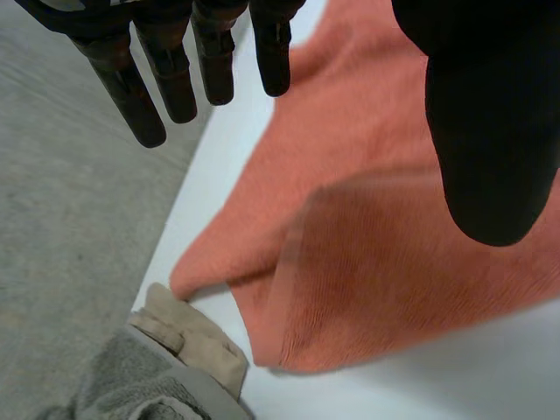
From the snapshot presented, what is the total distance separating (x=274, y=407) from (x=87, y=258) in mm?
410

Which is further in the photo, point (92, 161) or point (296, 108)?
point (92, 161)

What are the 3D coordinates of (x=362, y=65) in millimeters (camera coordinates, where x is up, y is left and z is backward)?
(137, -76, -316)

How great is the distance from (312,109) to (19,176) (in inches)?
16.43

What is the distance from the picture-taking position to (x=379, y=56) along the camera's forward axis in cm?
30.5

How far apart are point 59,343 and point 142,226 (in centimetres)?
20.3

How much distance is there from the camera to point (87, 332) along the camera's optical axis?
1.666 ft

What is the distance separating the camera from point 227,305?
322 mm

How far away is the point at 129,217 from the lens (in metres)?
0.56

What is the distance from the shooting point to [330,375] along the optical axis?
8.22 inches

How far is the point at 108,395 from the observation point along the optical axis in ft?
0.83

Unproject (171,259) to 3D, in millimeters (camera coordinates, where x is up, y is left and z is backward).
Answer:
(-67, 157, -495)

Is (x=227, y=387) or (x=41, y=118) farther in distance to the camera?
(x=41, y=118)

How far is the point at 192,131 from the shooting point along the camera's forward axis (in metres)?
0.63

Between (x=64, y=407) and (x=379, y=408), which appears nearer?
(x=379, y=408)

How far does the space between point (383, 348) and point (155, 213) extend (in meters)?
0.48

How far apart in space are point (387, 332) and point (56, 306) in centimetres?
48.5

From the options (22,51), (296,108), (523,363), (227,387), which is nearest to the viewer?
(523,363)

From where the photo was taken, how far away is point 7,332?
1.482 ft

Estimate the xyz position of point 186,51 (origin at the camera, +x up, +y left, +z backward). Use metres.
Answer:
(0.303, 0.176, -0.638)

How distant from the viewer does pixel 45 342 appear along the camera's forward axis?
475 millimetres

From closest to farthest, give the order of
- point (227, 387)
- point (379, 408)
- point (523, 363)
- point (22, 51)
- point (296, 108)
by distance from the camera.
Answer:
1. point (523, 363)
2. point (379, 408)
3. point (227, 387)
4. point (296, 108)
5. point (22, 51)

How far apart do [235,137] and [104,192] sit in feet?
0.75
